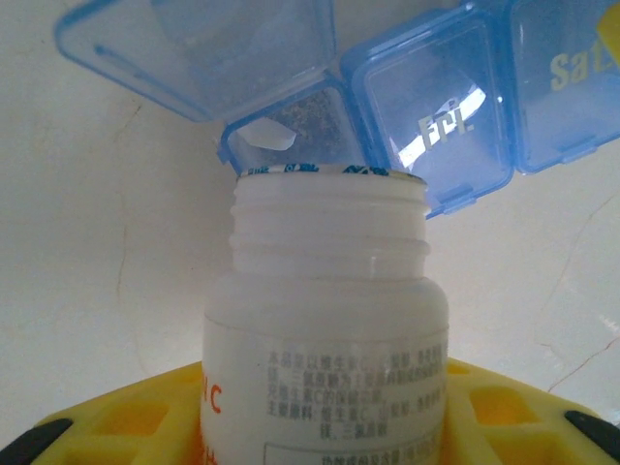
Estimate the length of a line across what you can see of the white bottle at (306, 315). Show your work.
Actual size: about 4.0 cm
Opposite edges: (207, 313), (447, 319)
Size in pixels = sqrt((447 - 207)^2 + (319 - 313)^2) = 240 px
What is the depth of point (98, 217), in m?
0.10
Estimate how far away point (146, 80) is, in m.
0.08
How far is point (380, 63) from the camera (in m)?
0.07
